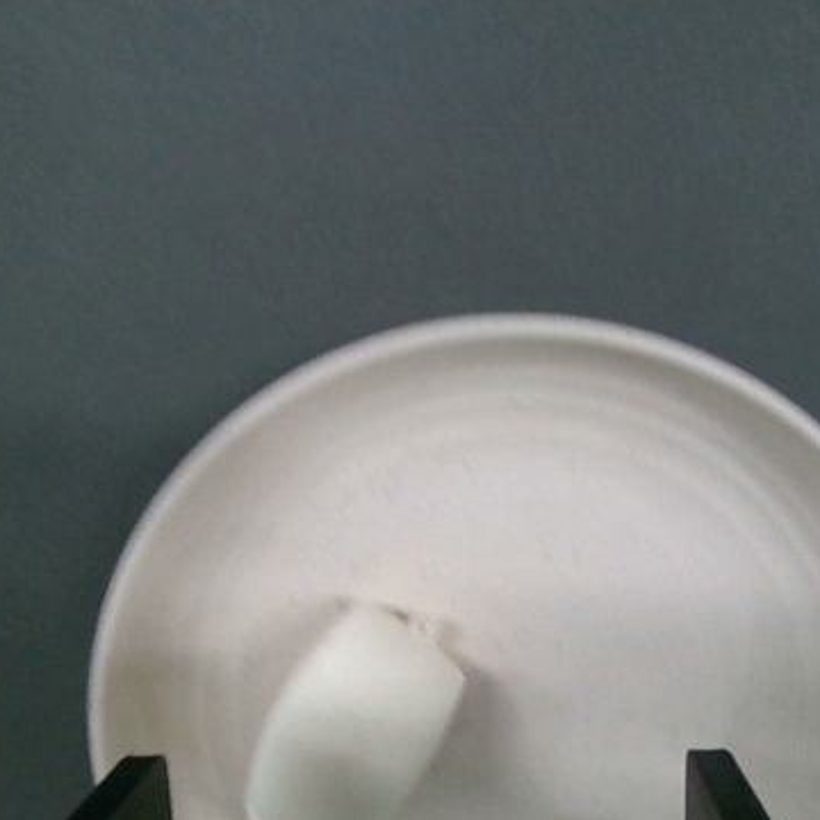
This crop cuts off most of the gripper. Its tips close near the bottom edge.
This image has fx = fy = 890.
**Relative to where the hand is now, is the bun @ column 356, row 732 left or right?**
Left.

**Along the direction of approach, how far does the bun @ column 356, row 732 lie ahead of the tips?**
Approx. 5.9 centimeters.

